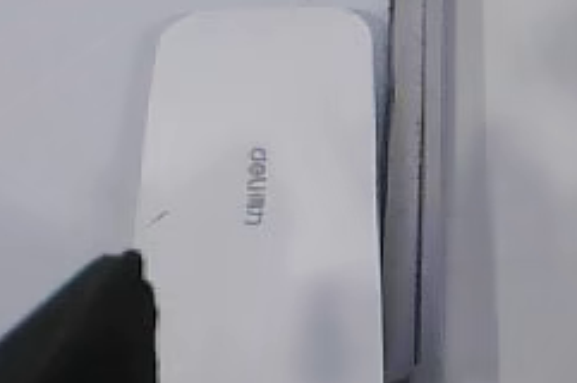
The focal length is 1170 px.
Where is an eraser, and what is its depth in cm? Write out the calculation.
Position in the image: (269, 235)
Opposite edges: (135, 244), (379, 239)
Size in the image = sqrt((379 - 135)^2 + (244 - 239)^2) = 244 px
Actual size ≈ 6.0 cm
Depth = focal length * actual size / size in the image = 1170 * 6.0 / 244 = 28.8 cm
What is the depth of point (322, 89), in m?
0.321
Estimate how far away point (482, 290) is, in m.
0.332
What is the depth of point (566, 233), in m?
0.343
